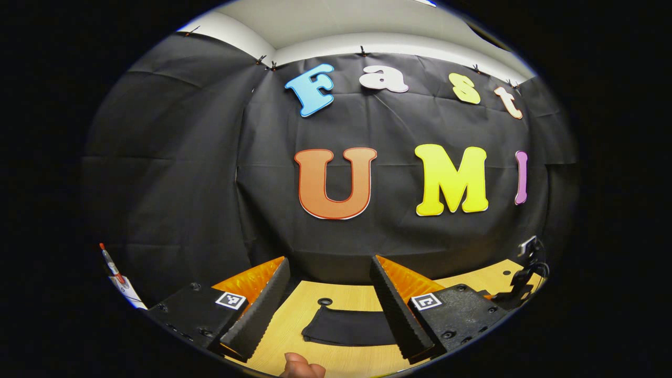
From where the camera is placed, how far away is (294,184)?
65.1 cm

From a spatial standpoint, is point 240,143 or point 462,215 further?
point 240,143

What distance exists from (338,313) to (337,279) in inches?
8.17

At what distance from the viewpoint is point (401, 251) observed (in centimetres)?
56.8

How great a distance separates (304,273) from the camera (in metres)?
0.65

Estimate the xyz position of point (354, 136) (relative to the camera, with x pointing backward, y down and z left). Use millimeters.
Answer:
(-615, -246, -78)

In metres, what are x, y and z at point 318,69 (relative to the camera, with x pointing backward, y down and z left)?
(-0.651, -0.723, 0.081)

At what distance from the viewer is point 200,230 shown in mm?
459

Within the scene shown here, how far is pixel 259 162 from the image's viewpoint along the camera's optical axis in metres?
0.65

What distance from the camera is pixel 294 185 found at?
65.0cm

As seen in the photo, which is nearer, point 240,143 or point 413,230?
point 413,230

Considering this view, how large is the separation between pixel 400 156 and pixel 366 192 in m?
0.20

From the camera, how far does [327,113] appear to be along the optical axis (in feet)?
2.13

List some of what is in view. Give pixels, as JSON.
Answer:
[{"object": "counter", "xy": [294, 325]}, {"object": "jeans", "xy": [346, 328]}]

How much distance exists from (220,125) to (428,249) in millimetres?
1037

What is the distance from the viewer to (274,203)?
0.64 meters

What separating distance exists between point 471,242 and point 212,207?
1.06 metres

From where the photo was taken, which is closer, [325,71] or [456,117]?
[456,117]
